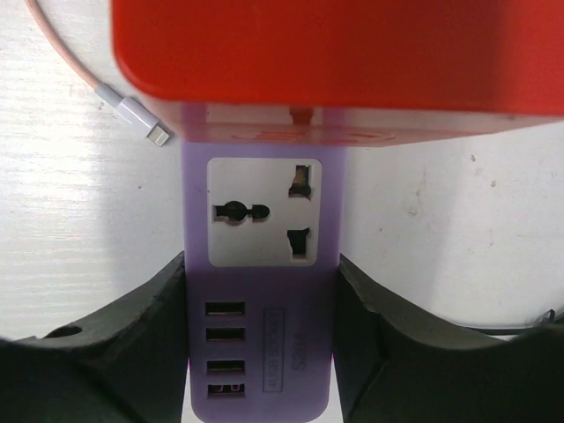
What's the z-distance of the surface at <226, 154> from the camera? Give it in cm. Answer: 10.4 cm
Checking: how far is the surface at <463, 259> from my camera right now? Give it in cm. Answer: 18.0 cm
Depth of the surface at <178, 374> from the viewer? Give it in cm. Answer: 11.2 cm
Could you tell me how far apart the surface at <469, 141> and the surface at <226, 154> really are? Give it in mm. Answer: 113 mm
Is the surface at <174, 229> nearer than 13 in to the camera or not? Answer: yes
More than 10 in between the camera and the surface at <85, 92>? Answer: no
